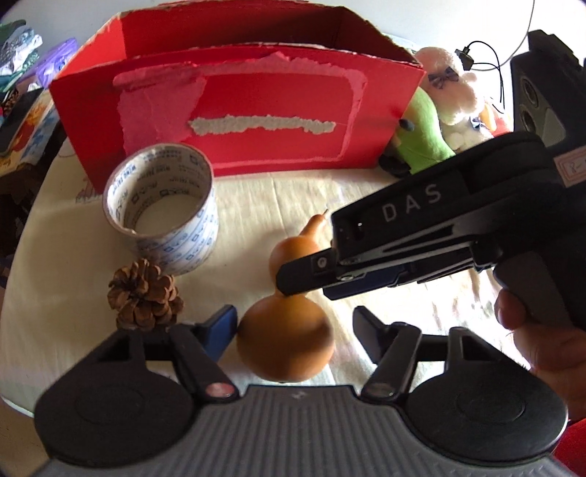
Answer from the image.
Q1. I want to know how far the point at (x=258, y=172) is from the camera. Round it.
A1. 25 cm

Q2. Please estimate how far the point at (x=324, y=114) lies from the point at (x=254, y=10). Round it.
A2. 20 cm

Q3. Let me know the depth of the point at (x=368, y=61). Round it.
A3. 16 cm

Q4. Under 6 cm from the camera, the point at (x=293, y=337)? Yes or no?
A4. No

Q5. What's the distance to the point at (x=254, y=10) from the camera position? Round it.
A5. 24 cm

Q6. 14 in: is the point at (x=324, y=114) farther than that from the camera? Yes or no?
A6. No

